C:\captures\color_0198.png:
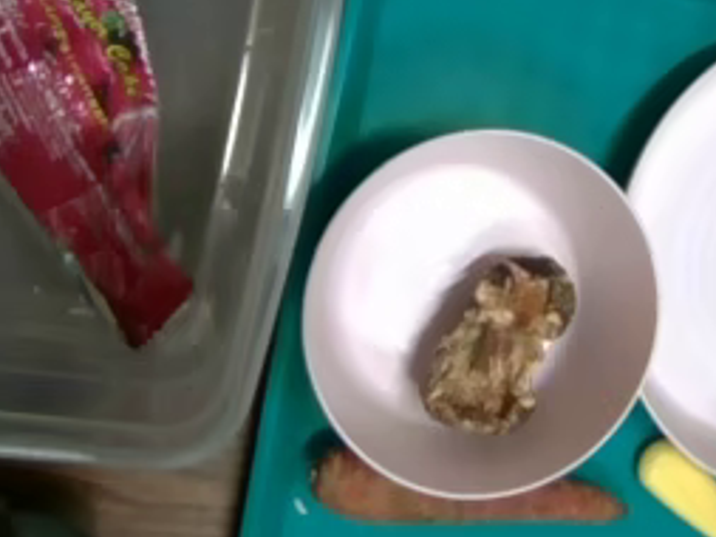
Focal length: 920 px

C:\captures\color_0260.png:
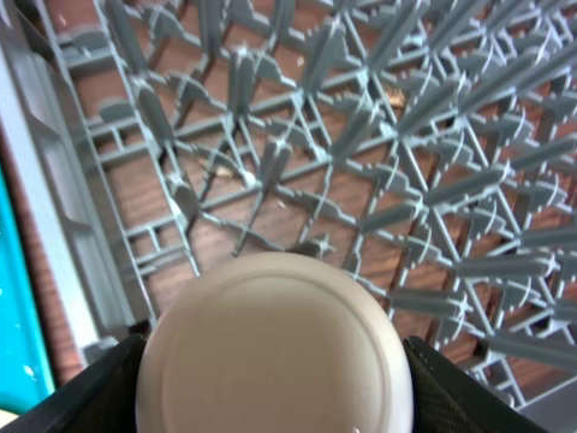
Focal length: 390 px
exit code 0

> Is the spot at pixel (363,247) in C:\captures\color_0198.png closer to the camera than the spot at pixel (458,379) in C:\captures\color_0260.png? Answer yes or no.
No.
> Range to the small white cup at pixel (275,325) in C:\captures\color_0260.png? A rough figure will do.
79 mm.
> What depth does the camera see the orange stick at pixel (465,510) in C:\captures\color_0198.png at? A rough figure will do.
327 mm.
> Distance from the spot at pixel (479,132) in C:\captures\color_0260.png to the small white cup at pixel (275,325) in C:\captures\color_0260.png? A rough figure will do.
273 mm.
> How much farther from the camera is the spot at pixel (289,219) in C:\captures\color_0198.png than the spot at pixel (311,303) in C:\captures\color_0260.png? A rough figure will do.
140 mm.
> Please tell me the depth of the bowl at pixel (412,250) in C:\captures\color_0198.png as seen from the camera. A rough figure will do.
318 mm.
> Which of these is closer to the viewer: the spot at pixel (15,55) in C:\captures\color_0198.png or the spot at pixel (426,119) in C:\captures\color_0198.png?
The spot at pixel (15,55) in C:\captures\color_0198.png.
